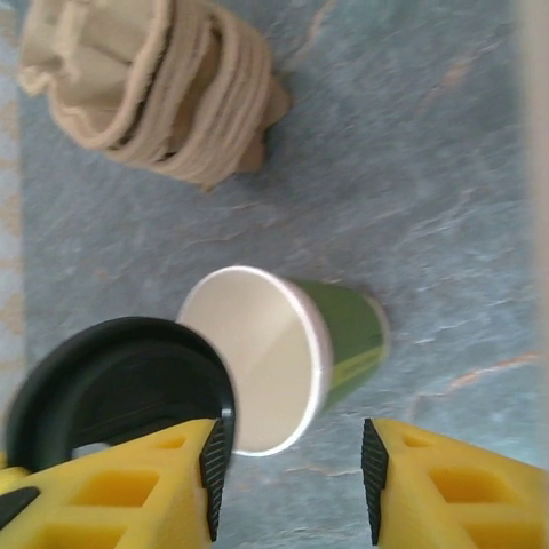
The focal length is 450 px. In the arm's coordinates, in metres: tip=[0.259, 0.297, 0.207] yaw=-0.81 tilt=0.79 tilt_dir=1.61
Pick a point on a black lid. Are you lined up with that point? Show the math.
Black lid: at (130, 378)
Spot straight below the gripper: (502, 344)
Offset right in the image ≈ -0.086 m
Offset up in the image ≈ 0.000 m
Image right, in the arm's axes = (cos(yaw), sin(yaw)) = (cos(-0.81), sin(-0.81)) = (0.689, -0.724)
Image up, in the arm's axes = (-sin(yaw), cos(yaw)) = (0.724, 0.689)
Move = offset right × image right + offset up × image up = -0.086 × (0.689, -0.724) + 0.000 × (0.724, 0.689) = (-0.059, 0.062) m
Target = tip + move = (0.259, 0.297) + (-0.059, 0.062) = (0.200, 0.359) m
Length of the move = √((-0.059)² + 0.062²) = 0.086 m
Lined up (within 0.02 m)? 0.086 ≥ 0.02, so no
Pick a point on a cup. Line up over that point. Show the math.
Cup: at (318, 343)
Spot straight below the gripper: (502, 344)
Offset right in the image ≈ -0.048 m
Offset up in the image ≈ 0.009 m
Image right, in the arm's axes = (cos(yaw), sin(yaw)) = (cos(-0.81), sin(-0.81)) = (0.689, -0.724)
Image up, in the arm's axes = (-sin(yaw), cos(yaw)) = (0.724, 0.689)
Move = offset right × image right + offset up × image up = -0.048 × (0.689, -0.724) + 0.009 × (0.724, 0.689) = (-0.027, 0.041) m
Target = tip + move = (0.259, 0.297) + (-0.027, 0.041) = (0.232, 0.338) m
Length of the move = √((-0.027)² + 0.041²) = 0.049 m
Lined up to begin with (within 0.02 m)? 0.049 ≥ 0.02, so no
